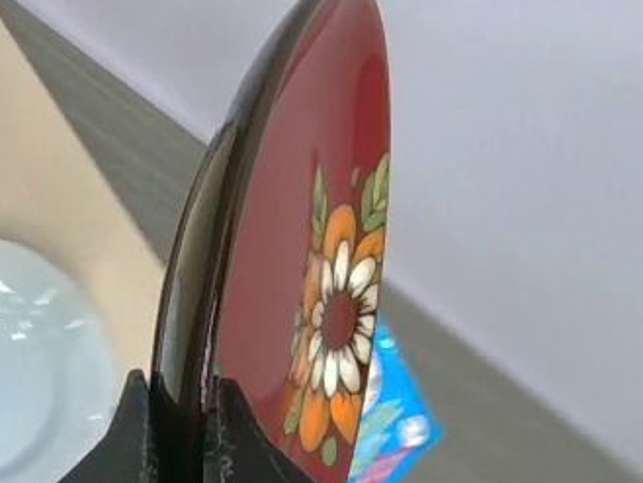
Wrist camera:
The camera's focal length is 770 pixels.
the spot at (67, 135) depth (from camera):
17 in
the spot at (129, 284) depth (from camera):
17 in
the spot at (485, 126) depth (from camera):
18 in
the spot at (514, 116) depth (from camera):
18 in
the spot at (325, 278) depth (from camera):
8 in
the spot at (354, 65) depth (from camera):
8 in
